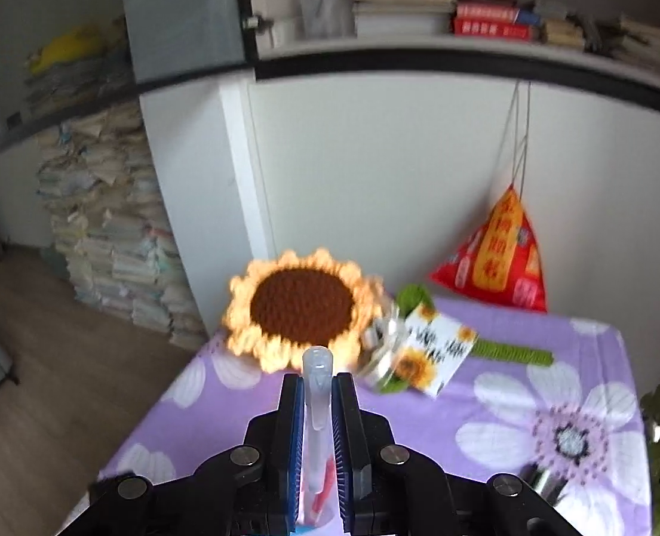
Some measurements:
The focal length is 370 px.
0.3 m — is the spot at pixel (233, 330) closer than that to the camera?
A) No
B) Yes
A
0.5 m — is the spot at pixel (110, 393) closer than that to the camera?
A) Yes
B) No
B
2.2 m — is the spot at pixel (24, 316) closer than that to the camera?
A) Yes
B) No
A
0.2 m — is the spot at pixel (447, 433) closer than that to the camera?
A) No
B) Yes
A
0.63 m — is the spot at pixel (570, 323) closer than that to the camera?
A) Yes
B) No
A
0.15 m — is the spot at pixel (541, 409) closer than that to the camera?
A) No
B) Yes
A
